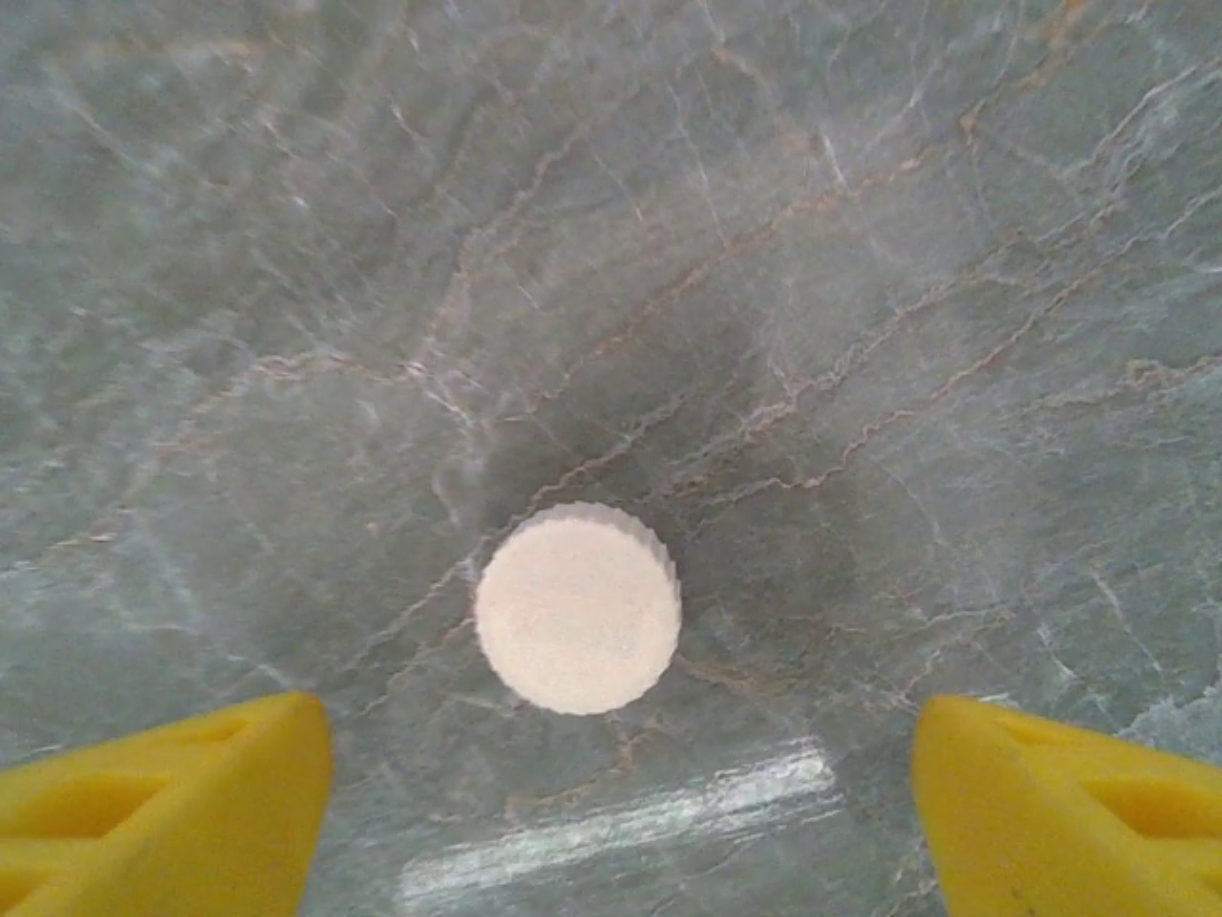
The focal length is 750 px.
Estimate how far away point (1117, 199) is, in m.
0.14
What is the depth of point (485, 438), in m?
0.16
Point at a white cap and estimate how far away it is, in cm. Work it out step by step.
Position in the image: (579, 619)
Edges: (519, 692), (644, 525)
Size in pixels = √((644 - 519)² + (692 - 525)²) = 209 px
True size ≈ 4.2 cm
Distance from the camera = focal length × true size / size in pixels = 750 × 4.2 / 209 = 15.1 cm
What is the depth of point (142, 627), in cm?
17.3
